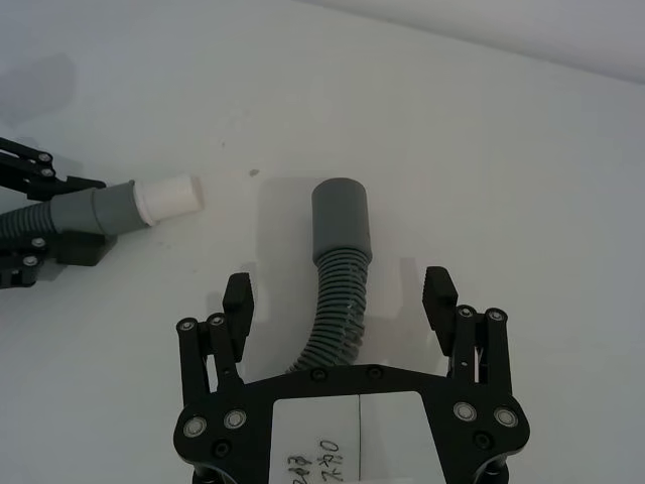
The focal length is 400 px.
Operator: Does the point at (298,272) lie beyond 20in of the camera?
Robot: No
Operator: The point at (91,402) and the table seen at (504,151): distance?
Robot: About 9.9in apart.
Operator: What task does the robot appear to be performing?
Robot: The robot appears to be handling flexible hoses, possibly in order to connect them.
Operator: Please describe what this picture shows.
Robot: The picture shows a black two-fingered gripper open around a grey corrugated hose on a white surface, while another black gripper at the left holds a similar grey hose with a white end piece.
Operator: Which is nearer in depth, the point at (91,402) or the point at (444,41)?
Robot: Pretty sure it's the point at (91,402).
Operator: The point at (145,379) and the table seen at (504,151): which of them is farther from the lens?
Robot: I think the table seen at (504,151).
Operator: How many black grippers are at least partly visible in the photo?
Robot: Two black grippers are at least partly visible.
